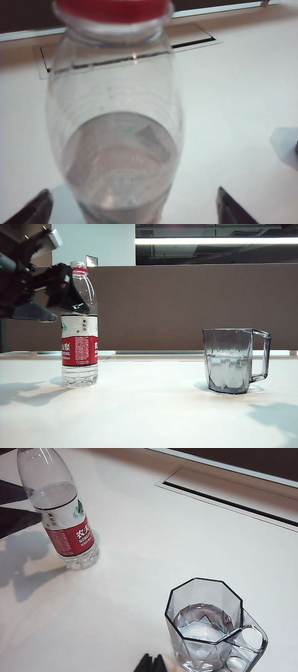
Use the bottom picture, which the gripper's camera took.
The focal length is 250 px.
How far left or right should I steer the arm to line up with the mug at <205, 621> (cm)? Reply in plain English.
In the left-right direction, the mug at <205, 621> is displaced from the claw by 4.1 cm right.

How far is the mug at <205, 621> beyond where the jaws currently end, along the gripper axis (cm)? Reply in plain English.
For the fingertips to be even with the mug at <205, 621>, the arm must advance 18.8 cm.

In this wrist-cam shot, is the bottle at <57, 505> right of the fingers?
No

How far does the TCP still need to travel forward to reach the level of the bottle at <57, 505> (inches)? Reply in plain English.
Counting only the direction the gripper points, the bottle at <57, 505> is ahead of the jaw tips by 10.8 in.

